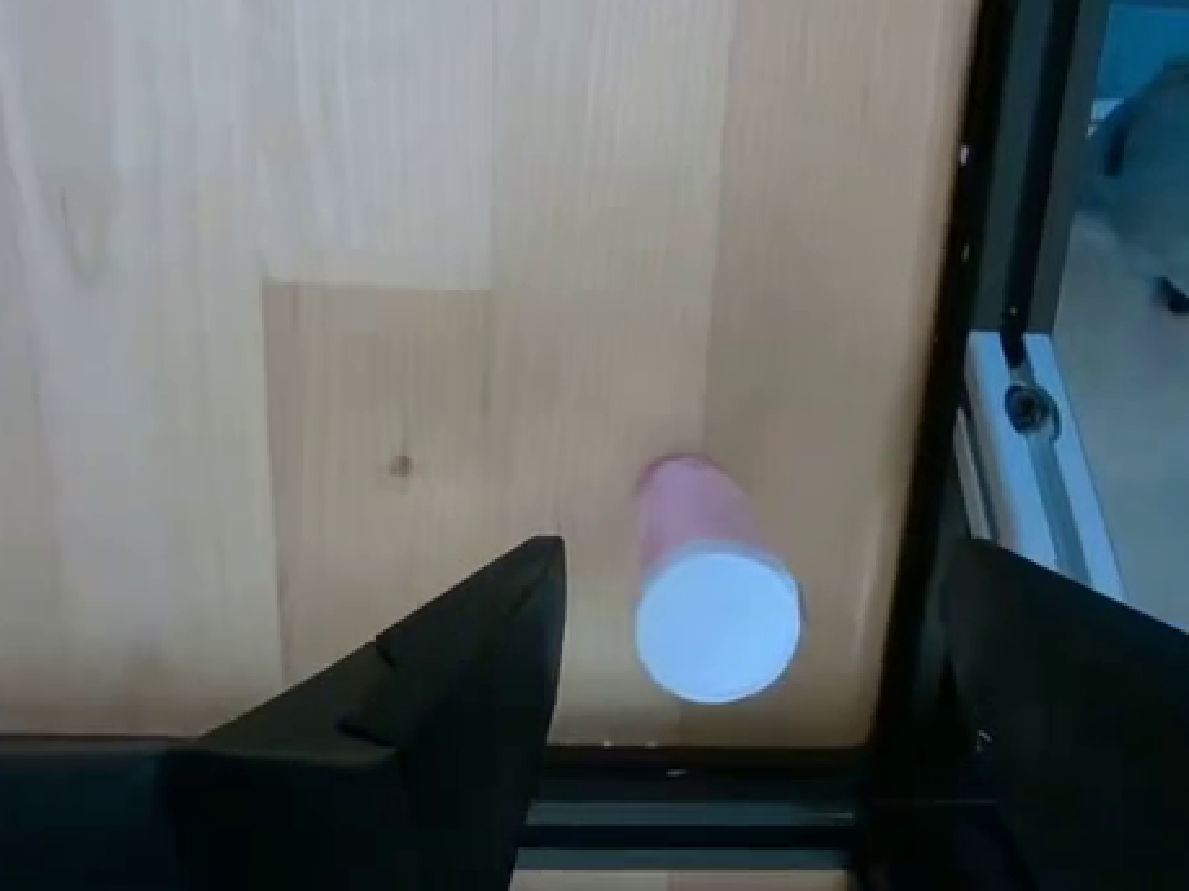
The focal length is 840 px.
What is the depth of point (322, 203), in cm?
17.2
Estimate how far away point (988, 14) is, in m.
0.175
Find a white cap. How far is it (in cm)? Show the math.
Location: (721, 617)
Opposite edges: (638, 624), (801, 624)
Apparent size = 801 - 638 = 163 px
True size ≈ 2.6 cm
Depth = focal length × true size / apparent size = 840 × 2.6 / 163 = 13.4 cm
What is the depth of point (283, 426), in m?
0.183
